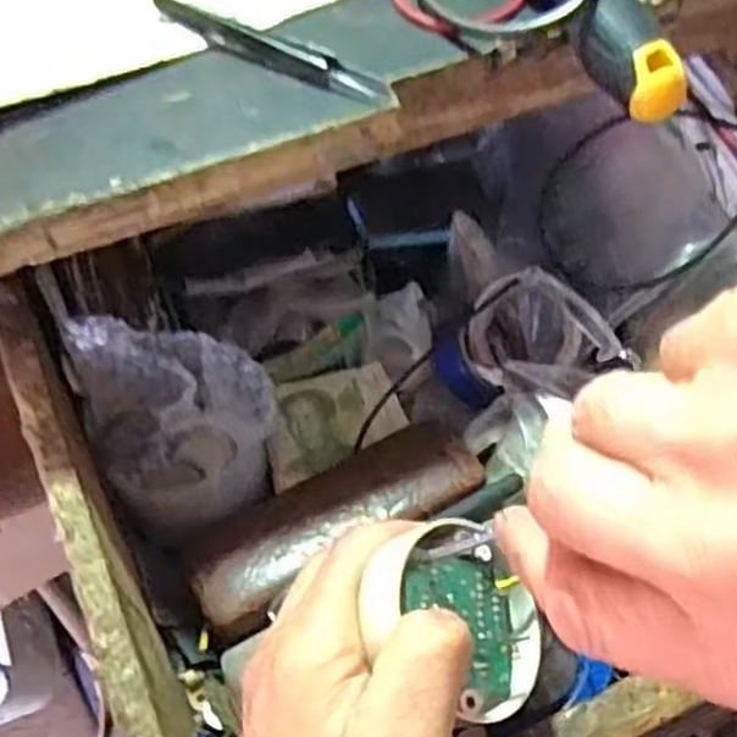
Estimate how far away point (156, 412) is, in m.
0.375
